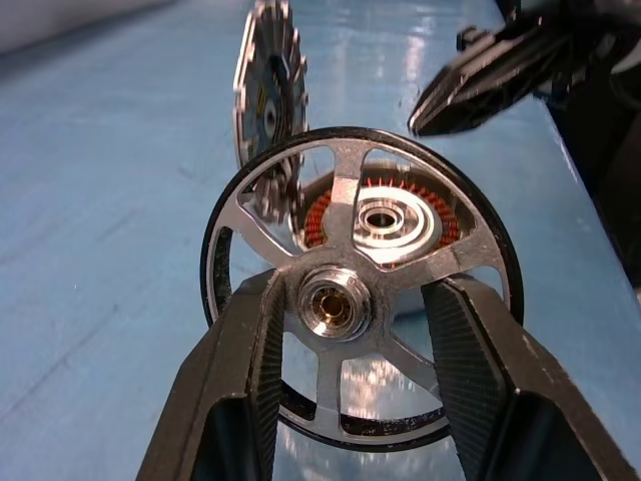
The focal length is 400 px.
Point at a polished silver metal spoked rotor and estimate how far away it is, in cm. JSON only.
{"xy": [342, 291], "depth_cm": 9.2}
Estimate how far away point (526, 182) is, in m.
0.334
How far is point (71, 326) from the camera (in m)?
0.230
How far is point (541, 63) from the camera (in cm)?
16.4
